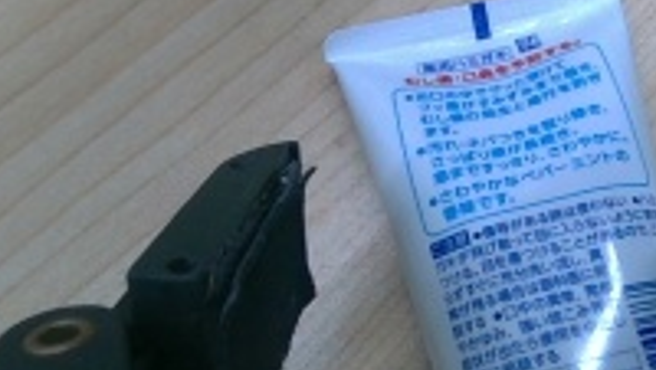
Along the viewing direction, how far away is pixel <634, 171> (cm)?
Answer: 11.5 cm
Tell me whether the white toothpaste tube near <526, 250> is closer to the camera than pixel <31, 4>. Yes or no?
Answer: yes
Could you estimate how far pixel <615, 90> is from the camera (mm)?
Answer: 124 mm
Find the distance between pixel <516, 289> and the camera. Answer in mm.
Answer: 110 mm
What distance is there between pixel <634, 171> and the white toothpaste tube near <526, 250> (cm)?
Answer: 2.4 cm
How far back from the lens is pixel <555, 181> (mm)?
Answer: 116 mm
